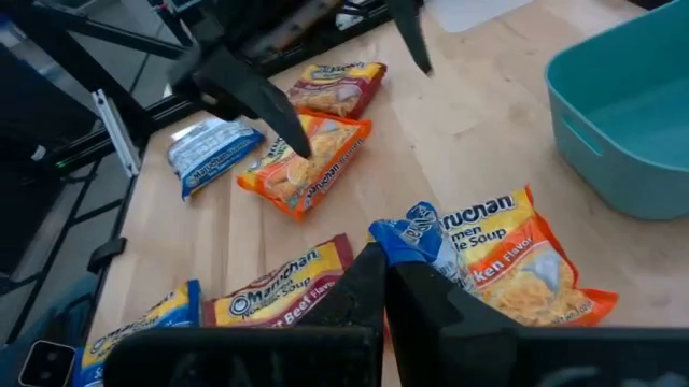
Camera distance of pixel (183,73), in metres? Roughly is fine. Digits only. 0.20
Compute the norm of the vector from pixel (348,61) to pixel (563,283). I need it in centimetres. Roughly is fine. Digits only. 44
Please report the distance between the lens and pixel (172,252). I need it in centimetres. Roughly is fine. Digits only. 42
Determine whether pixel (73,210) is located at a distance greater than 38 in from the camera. Yes.
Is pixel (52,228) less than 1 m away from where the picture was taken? No.
